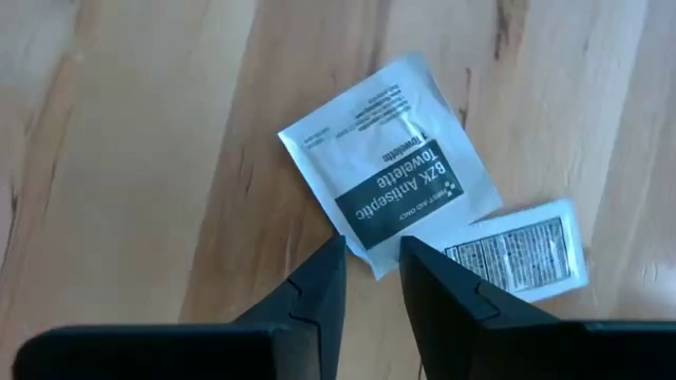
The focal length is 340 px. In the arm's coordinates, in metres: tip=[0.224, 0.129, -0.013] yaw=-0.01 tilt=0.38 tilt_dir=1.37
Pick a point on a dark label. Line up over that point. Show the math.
Dark label: pixel (414, 186)
Where the gripper would land: (378, 249)
Gap right in the picture ≈ 0.010 m
Gap up in the picture ≈ 0.020 m
Picture right, in the arm's axes = (cos(yaw), sin(yaw)) = (cos(-0.01), sin(-0.01)) = (1.000, -0.010)
Picture up, in the arm's axes = (-sin(yaw), cos(yaw)) = (0.010, 1.000)
Move = gap right × picture right + gap up × picture up = 0.010 × (1.000, -0.010) + 0.020 × (0.010, 1.000) = (0.010, 0.020) m
New position = tip + move = (0.224, 0.129) + (0.010, 0.020) = (0.234, 0.149) m
Length of the move = √(0.010² + 0.020²) = 0.022 m
Lined up before moving (within 0.02 m)? 0.022 ≥ 0.02, so no
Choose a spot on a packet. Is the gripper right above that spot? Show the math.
Packet: pixel (381, 149)
Where the gripper would land: (378, 249)
Gap right in the picture ≈ 0.000 m
Gap up in the picture ≈ 0.031 m
Picture right, in the arm's axes = (cos(yaw), sin(yaw)) = (cos(-0.01), sin(-0.01)) = (1.000, -0.010)
Picture up, in the arm's axes = (-sin(yaw), cos(yaw)) = (0.010, 1.000)
Move = gap right × picture right + gap up × picture up = 0.000 × (1.000, -0.010) + 0.031 × (0.010, 1.000) = (0.000, 0.031) m
New position = tip + move = (0.224, 0.129) + (0.000, 0.031) = (0.224, 0.160) m
Length of the move = √(0.000² + 0.031²) = 0.031 m
Lined up (within 0.02 m)? 0.031 ≥ 0.02, so no
